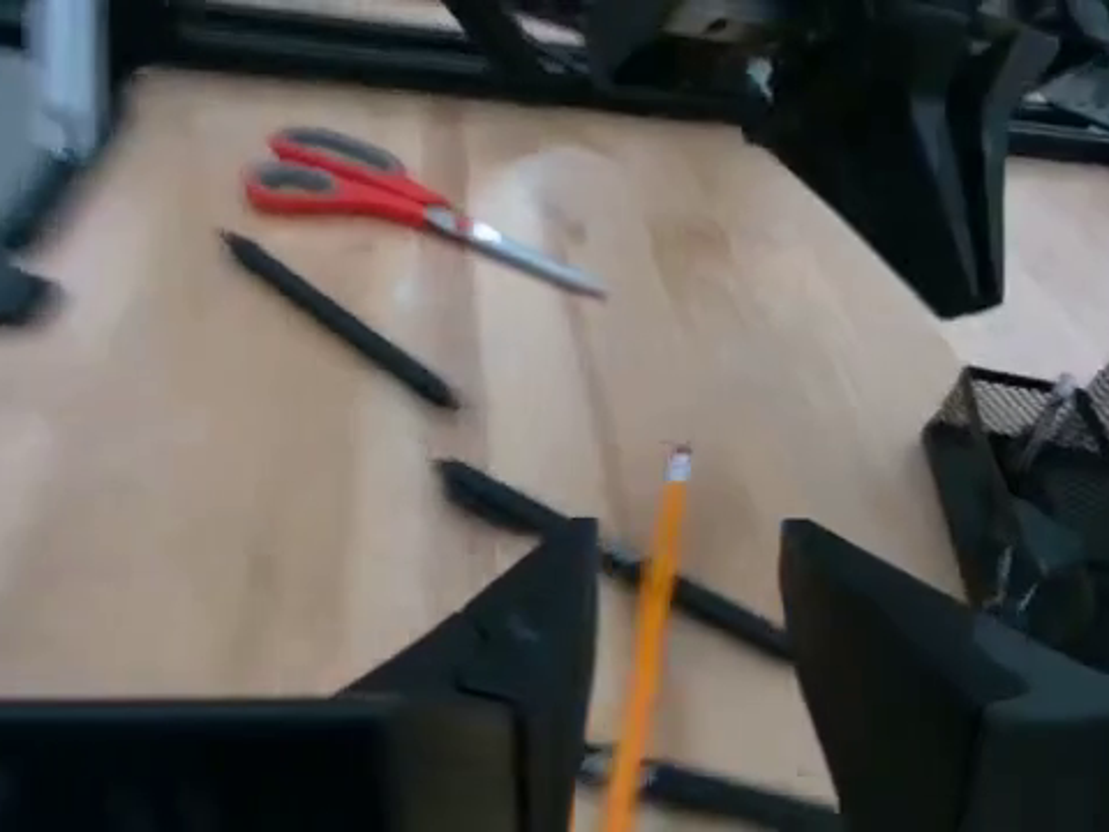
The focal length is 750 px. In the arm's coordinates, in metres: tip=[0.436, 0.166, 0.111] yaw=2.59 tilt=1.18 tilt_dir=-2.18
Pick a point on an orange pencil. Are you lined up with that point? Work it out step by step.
Orange pencil: at (655, 576)
Spot straight below the gripper: (593, 828)
Error right in the picture ≈ 0.018 m
Error up in the picture ≈ 0.074 m
Picture right, in the arm's axes = (cos(yaw), sin(yaw)) = (cos(2.59), sin(2.59)) = (-0.852, 0.524)
Picture up, in the arm's axes = (-sin(yaw), cos(yaw)) = (-0.524, -0.852)
Move = error right · picture right + error up · picture up = 0.018 · (-0.852, 0.524) + 0.074 · (-0.524, -0.852) = (-0.054, -0.054) m
Target = tip + move = (0.436, 0.166) + (-0.054, -0.054) = (0.382, 0.112) m
Distance to move = √((-0.054)² + (-0.054)²) = 0.076 m
Lined up (within 0.02 m)? 0.076 ≥ 0.02, so no
